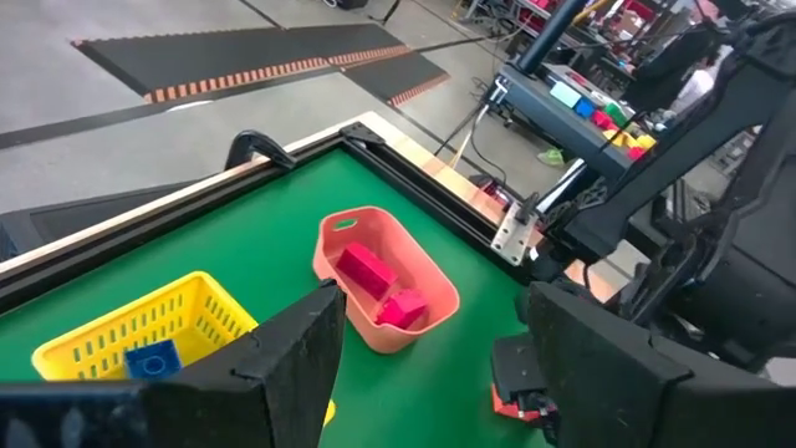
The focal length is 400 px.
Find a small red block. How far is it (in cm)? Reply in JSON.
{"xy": [404, 306], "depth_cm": 38.7}
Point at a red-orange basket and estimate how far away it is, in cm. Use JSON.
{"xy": [366, 225], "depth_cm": 48.5}
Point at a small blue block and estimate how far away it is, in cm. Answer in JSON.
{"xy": [153, 362], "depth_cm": 29.2}
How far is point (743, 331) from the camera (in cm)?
23.6
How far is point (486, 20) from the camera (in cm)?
524.3
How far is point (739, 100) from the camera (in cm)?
37.0
